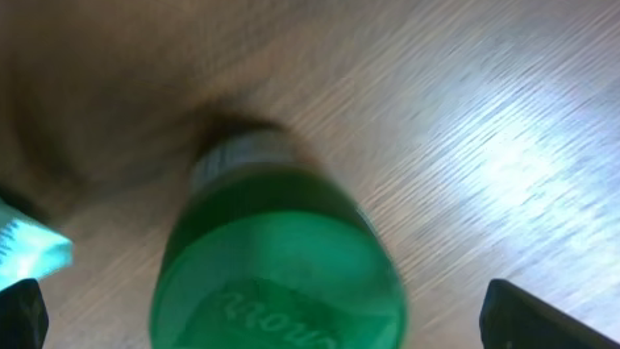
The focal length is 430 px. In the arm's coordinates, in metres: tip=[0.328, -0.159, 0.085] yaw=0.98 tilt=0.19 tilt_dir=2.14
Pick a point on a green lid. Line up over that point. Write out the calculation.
Green lid: pixel (279, 311)
Going straight down, the gripper lands at: (262, 281)
Offset right in the picture ≈ 0.004 m
Offset up in the picture ≈ -0.009 m
Picture right, in the arm's axes = (cos(yaw), sin(yaw)) = (cos(0.98), sin(0.98)) = (0.557, 0.830)
Picture up, in the arm's axes = (-sin(yaw), cos(yaw)) = (-0.830, 0.557)
Move = offset right · picture right + offset up · picture up = 0.004 · (0.557, 0.830) + (-0.009) · (-0.830, 0.557) = (0.010, -0.002) m
Target = tip + move = (0.328, -0.159) + (0.010, -0.002) = (0.338, -0.161) m
Distance to move = √(0.010² + (-0.002)²) = 0.010 m
Lined up before moving (within 0.02 m)? 0.010 < 0.02, so yes
